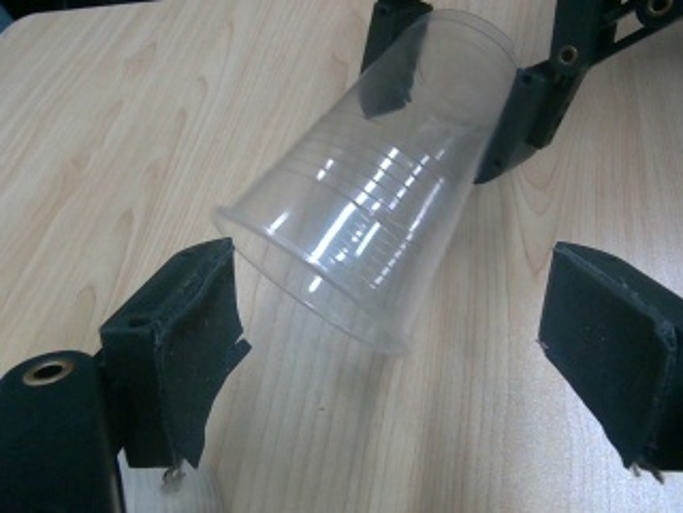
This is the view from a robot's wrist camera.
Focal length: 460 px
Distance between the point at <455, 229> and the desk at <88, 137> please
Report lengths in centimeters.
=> About 26.1cm.
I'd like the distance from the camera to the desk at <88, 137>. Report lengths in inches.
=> About 12.6in.
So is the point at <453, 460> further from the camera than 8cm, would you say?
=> Yes.
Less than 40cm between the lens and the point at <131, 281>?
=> Yes.
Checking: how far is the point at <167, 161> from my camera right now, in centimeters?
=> About 29.0cm.
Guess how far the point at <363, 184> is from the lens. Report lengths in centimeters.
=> About 12.2cm.
